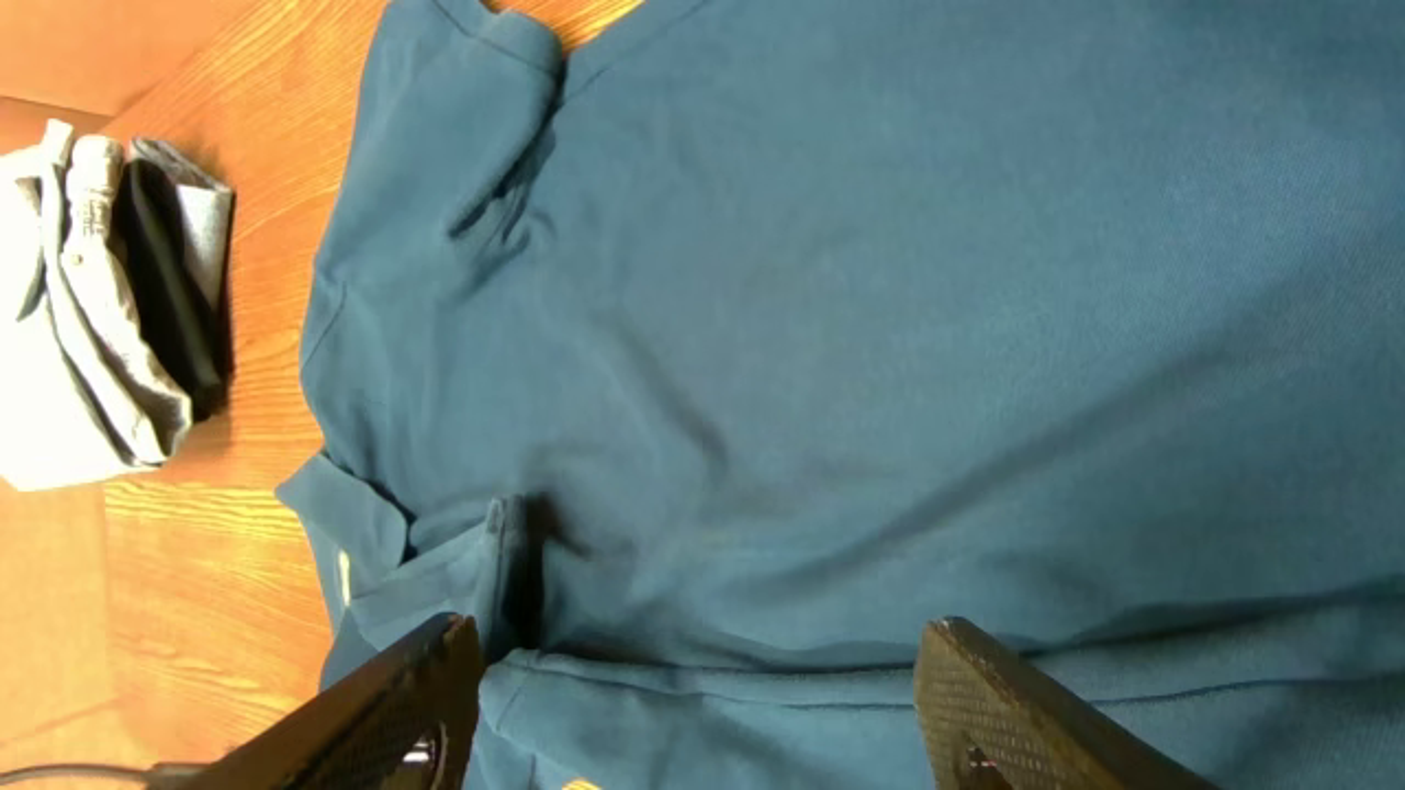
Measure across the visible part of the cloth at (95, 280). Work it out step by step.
Physical size ≈ 26.0 cm
Endpoints: (95, 137), (95, 479)
Size in pixels = 479 - 137 = 342 px
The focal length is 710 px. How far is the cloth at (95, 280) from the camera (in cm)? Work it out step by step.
Distance from the camera = focal length · physical size / size in pixels = 710 · 26.0 / 342 = 54.0 cm
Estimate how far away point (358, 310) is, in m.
0.45
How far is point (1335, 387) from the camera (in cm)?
19.2
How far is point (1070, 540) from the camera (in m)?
0.23
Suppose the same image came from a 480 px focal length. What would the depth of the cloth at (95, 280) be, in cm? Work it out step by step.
Distance from the camera = focal length · physical size / size in pixels = 480 · 26.0 / 342 = 36.5 cm
